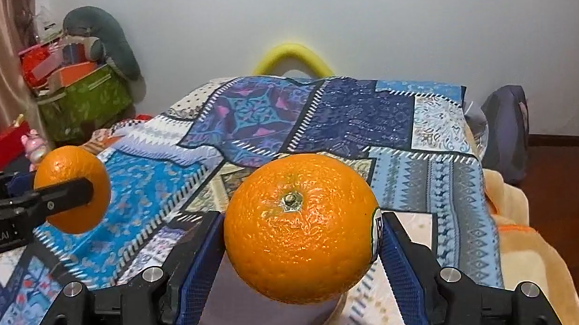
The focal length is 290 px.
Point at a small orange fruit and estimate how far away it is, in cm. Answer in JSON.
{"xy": [303, 220], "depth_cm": 9.5}
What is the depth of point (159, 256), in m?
0.301
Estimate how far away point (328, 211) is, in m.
0.096
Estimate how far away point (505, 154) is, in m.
1.059
